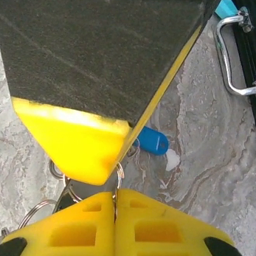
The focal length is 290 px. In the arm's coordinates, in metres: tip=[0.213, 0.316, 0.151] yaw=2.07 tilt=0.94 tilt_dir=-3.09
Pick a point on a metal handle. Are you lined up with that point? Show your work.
Metal handle: pixel (225, 60)
Spot straight below the gripper: (17, 209)
Offset right in the picture ≈ 0.229 m
Offset up in the picture ≈ 0.167 m
Picture right, in the arm's axes = (cos(yaw), sin(yaw)) = (cos(2.07), sin(2.07)) = (-0.479, 0.878)
Picture up, in the arm's axes = (-sin(yaw), cos(yaw)) = (-0.878, -0.479)
Move = offset right · picture right + offset up · picture up = 0.229 · (-0.479, 0.878) + 0.167 · (-0.878, -0.479) = (-0.256, 0.121) m
Target = tip + move = (0.213, 0.316) + (-0.256, 0.121) = (-0.043, 0.437) m
Distance to move = √((-0.256)² + 0.121²) = 0.283 m
Lined up (within 0.02 m)? 0.283 ≥ 0.02, so no
